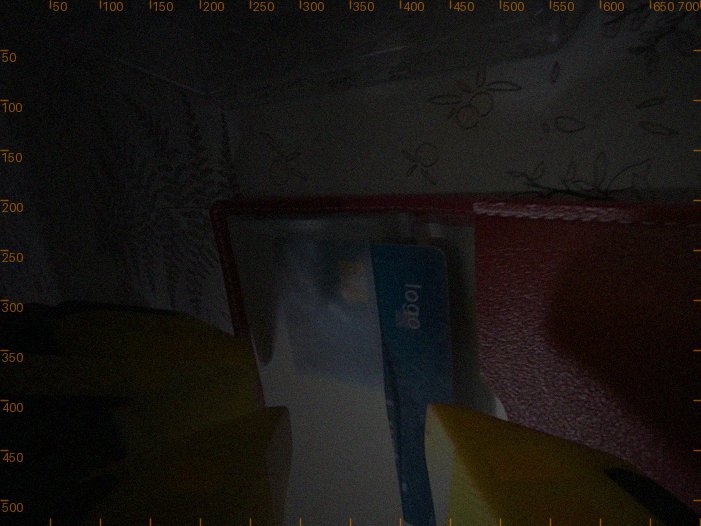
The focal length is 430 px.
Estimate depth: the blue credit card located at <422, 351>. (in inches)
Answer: 4.0
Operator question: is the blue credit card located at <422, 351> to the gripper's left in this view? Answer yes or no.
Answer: No
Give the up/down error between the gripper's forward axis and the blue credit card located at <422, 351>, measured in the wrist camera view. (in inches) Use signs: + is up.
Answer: +0.4
